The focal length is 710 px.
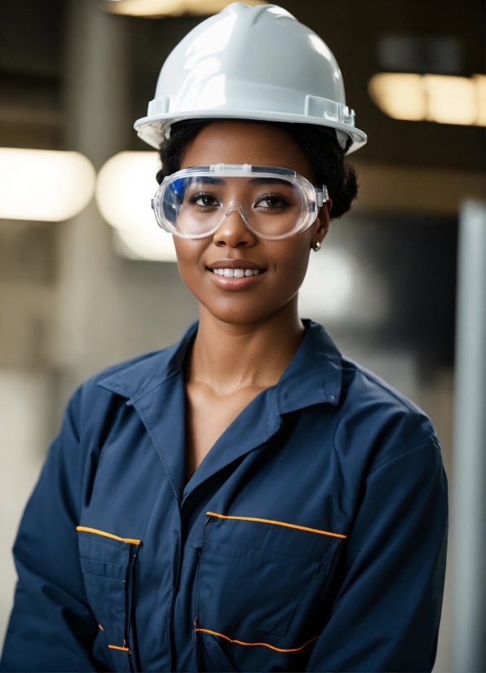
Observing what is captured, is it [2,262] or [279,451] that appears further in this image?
[2,262]

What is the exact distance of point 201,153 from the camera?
141 cm

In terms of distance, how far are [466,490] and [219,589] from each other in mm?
1823

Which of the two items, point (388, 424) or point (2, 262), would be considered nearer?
point (388, 424)

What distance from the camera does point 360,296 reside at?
2967 millimetres

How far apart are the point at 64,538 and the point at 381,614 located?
704mm

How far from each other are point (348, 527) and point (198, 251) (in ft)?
1.93

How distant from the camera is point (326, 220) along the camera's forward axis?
149cm

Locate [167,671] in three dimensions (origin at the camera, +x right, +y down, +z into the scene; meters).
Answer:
(-0.14, 0.62, 1.32)

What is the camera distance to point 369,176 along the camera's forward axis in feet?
9.66

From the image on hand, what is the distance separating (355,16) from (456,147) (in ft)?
2.23

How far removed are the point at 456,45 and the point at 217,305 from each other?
2144 millimetres

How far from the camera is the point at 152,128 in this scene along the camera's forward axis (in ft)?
5.21

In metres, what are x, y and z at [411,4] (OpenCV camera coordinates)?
(0.69, -1.37, 2.94)

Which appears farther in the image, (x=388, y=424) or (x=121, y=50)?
(x=121, y=50)

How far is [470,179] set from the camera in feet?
9.87

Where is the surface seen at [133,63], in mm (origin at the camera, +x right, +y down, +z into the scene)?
(-443, -1101, 2879)

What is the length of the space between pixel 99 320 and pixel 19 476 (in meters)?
0.71

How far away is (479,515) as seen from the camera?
277 centimetres

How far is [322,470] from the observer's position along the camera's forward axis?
1.31m

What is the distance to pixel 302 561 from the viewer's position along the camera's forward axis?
1.25 m
